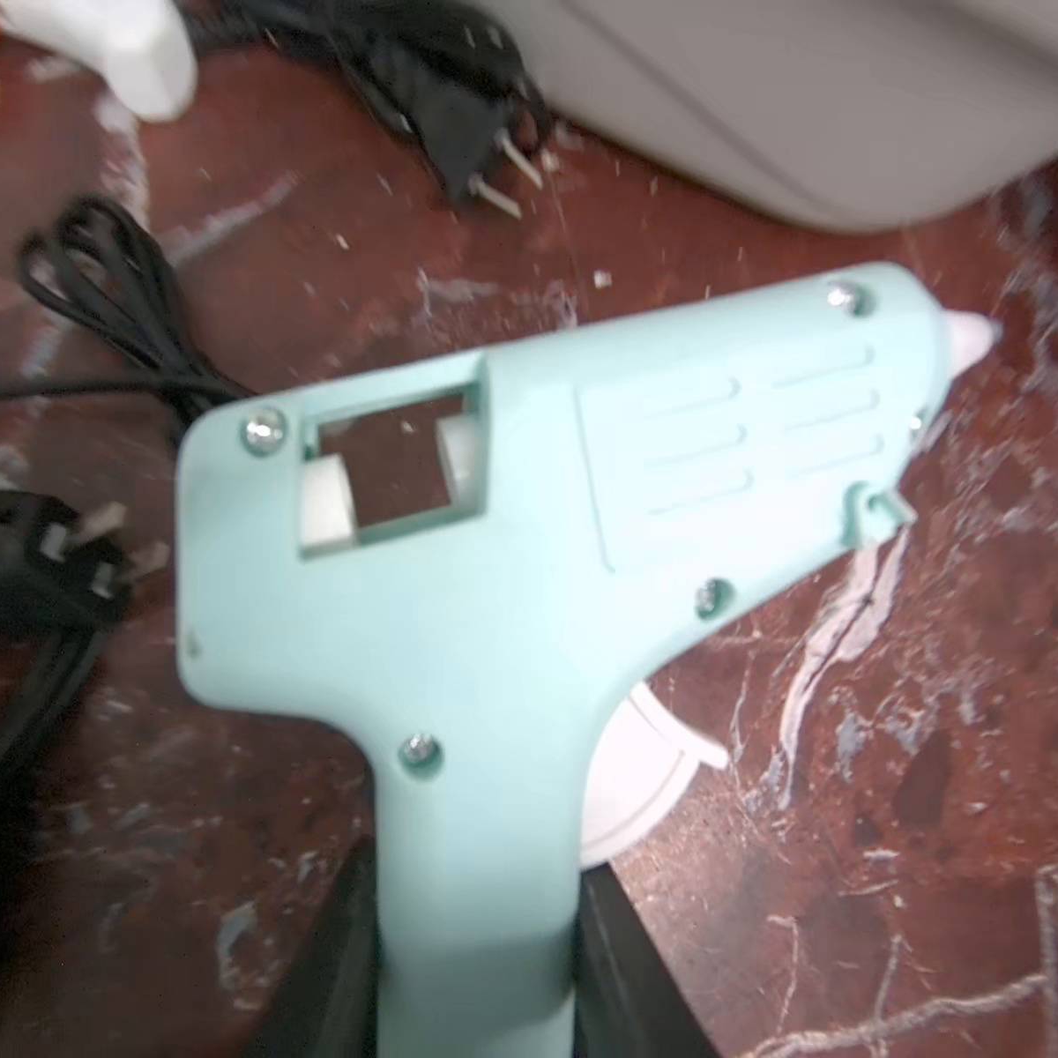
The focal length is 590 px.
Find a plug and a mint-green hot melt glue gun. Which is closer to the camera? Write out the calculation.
Plug: pixel (54, 575), depth ≈ 12.3 cm
Mint-green hot melt glue gun: pixel (677, 453), depth ≈ 7.2 cm
Depths: 7.2 < 12.3
Answer: mint-green hot melt glue gun
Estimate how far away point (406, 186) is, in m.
0.179
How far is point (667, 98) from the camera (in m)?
0.158
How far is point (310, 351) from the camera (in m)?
0.165
